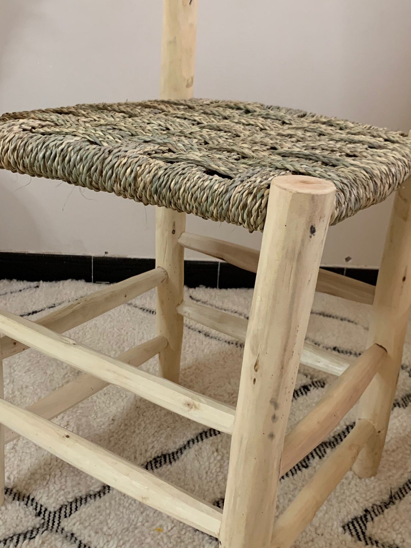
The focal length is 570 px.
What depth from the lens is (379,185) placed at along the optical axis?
46 cm

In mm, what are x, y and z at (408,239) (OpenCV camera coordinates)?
(218, -36, 626)

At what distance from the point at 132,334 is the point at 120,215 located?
0.98ft

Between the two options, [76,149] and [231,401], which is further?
[231,401]

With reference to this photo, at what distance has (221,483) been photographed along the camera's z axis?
0.70m

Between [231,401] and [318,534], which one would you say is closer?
[318,534]

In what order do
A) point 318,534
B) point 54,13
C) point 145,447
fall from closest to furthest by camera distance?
point 318,534 → point 145,447 → point 54,13

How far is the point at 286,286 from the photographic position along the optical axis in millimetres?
383

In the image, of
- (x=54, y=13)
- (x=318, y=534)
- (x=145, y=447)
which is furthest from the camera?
(x=54, y=13)

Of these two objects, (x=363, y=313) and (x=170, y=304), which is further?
(x=363, y=313)

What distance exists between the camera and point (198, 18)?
3.52 ft

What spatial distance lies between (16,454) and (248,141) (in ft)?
1.63

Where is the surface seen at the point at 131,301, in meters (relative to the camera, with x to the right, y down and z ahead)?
(-0.15, 0.06, 1.16)

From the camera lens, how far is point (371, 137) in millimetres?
585

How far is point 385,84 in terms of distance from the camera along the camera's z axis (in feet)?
3.74

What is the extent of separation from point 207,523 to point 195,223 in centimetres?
82

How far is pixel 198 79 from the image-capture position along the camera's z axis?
1110mm

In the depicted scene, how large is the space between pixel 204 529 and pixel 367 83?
3.09 ft

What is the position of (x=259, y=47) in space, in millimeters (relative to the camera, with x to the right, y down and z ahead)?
(100, -426, 1096)

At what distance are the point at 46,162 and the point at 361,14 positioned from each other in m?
0.85

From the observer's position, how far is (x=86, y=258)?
1.23 m

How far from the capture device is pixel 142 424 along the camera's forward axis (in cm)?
80

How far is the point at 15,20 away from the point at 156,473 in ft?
2.80
